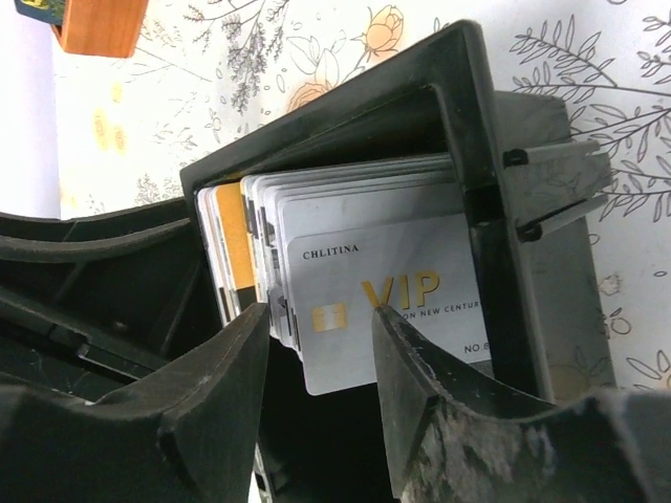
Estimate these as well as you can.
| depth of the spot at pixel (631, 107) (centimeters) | 13.5 |
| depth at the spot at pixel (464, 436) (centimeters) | 5.0 |
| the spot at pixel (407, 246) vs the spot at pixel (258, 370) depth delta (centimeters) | 2.2 |
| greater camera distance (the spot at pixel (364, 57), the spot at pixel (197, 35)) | spot at pixel (197, 35) |
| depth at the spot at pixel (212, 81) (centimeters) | 27.3 |
